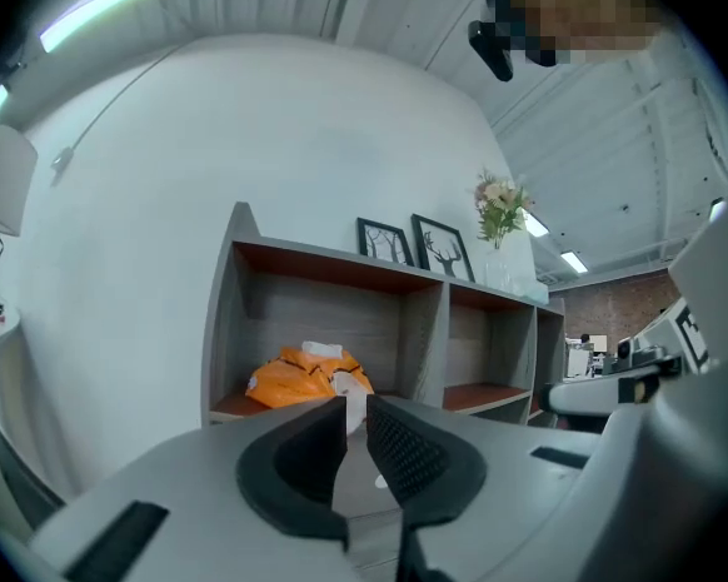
> Which one is closer up, the spot at x=349, y=190 or the shelf at x=228, y=317?
the shelf at x=228, y=317
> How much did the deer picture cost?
Can't tell from the photo
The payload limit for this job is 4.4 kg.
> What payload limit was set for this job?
4.4 kg
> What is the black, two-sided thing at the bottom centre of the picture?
The gripper's fingers
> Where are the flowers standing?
In a vase on top of the shelf
